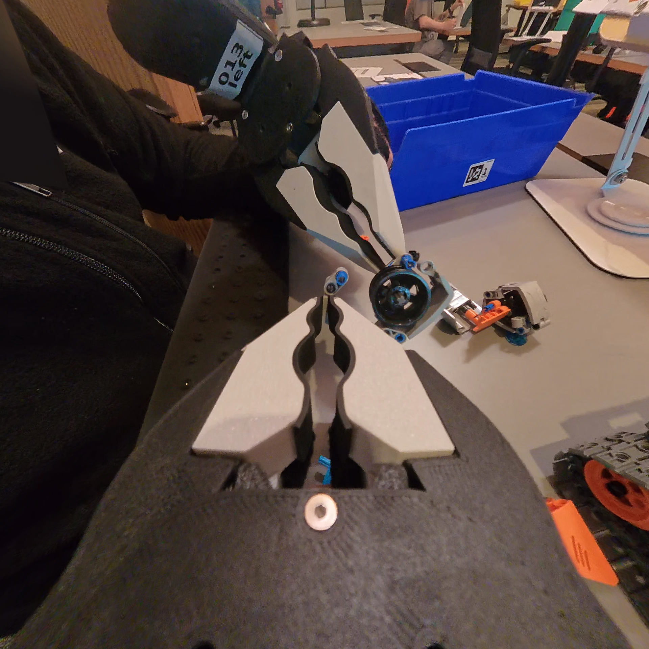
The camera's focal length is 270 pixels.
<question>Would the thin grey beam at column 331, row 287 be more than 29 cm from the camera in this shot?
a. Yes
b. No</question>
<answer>b</answer>
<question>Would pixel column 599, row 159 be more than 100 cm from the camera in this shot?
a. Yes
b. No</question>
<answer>b</answer>
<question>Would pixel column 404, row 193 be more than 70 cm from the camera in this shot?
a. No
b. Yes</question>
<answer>a</answer>
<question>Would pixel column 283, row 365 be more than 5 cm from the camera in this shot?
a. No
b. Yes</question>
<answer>b</answer>
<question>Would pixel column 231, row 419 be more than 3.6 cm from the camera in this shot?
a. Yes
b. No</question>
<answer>a</answer>
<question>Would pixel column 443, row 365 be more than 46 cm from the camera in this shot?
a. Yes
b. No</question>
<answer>b</answer>
